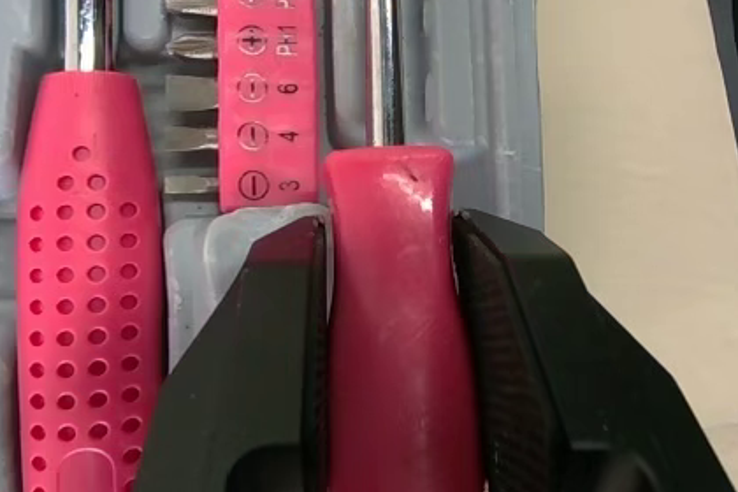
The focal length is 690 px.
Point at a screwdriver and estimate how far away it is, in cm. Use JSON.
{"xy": [88, 213], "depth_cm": 10.5}
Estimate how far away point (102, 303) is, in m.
0.105
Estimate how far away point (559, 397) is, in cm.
6.1
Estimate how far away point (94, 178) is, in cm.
10.7
